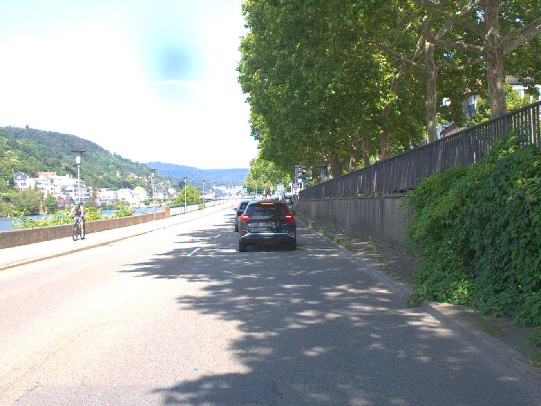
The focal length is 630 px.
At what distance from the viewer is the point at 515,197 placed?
725cm

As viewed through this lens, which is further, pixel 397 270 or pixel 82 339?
pixel 397 270

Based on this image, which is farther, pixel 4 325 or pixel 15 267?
pixel 15 267

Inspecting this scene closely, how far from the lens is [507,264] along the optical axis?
8.09m

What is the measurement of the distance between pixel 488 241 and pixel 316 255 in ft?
30.9

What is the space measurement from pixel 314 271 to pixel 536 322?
7222 millimetres

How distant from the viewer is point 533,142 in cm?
833

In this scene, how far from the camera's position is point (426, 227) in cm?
1001

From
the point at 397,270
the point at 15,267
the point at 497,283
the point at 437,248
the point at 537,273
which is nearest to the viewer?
the point at 537,273

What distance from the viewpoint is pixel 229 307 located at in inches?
364

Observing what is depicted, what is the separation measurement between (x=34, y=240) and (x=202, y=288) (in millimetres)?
17544

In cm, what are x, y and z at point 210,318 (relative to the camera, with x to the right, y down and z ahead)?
(-79, 146, 845)

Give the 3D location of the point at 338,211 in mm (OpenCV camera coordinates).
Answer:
(3361, 372, 31006)

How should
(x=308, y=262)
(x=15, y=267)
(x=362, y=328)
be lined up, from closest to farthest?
(x=362, y=328) → (x=308, y=262) → (x=15, y=267)

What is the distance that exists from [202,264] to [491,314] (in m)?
9.39

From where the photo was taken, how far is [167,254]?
19346 mm

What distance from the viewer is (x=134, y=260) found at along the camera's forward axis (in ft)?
58.6

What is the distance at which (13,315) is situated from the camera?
9.27 metres

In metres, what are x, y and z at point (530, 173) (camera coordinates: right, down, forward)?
(3.01, -0.33, 7.24)

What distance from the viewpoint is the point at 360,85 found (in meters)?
29.4

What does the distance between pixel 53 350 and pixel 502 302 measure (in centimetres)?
517

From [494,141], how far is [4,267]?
12.8 metres

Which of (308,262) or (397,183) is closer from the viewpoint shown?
(308,262)
